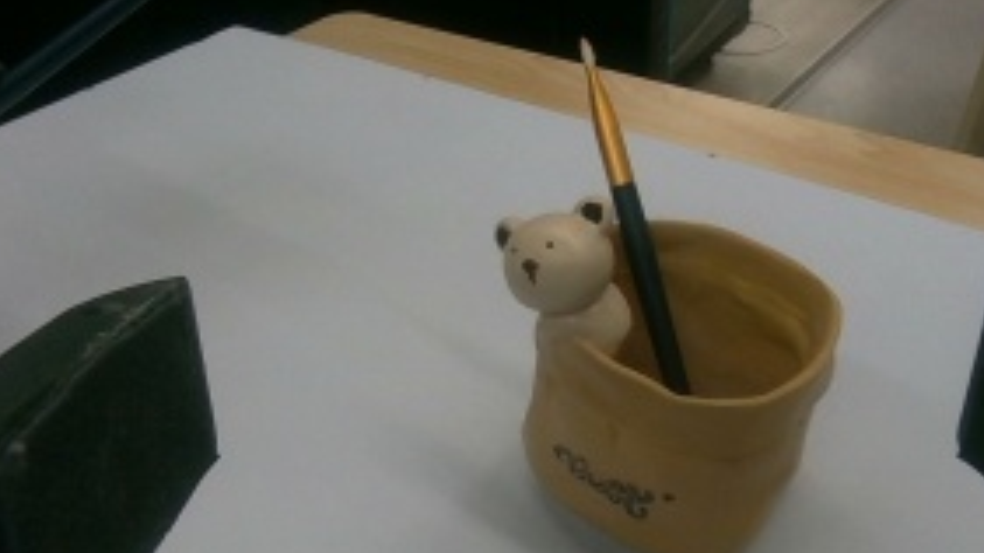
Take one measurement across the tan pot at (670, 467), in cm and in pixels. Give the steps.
True size ≈ 9.3 cm
Edges: (599, 528), (764, 247)
Size in the image = √((764 - 599)² + (528 - 247)²) = 326 px
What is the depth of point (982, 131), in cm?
153.3
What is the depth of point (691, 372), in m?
0.25
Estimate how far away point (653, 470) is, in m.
0.20
